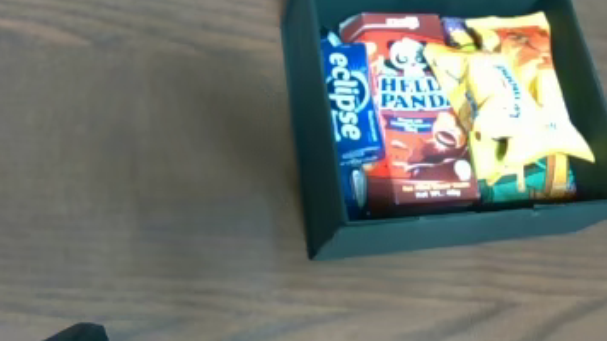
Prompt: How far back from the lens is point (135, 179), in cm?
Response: 35.9cm

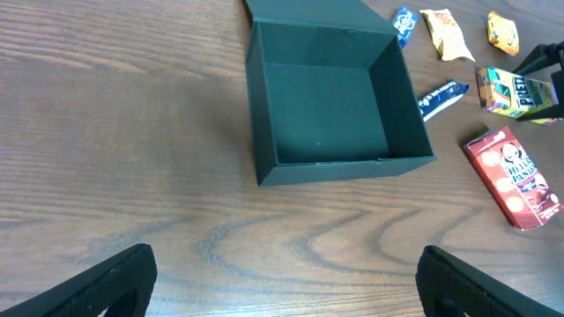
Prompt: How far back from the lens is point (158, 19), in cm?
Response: 39.0cm

